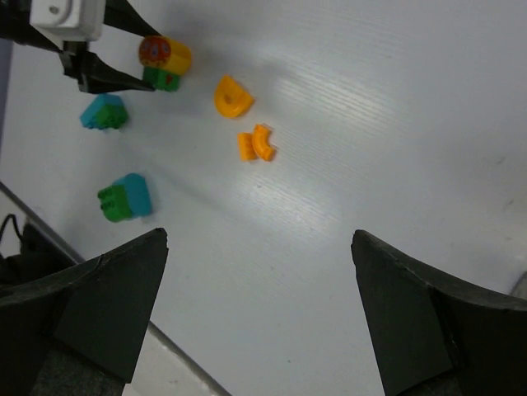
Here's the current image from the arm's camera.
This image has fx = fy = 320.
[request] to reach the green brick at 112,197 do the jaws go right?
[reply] no
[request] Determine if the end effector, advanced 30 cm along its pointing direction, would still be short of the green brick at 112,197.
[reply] no
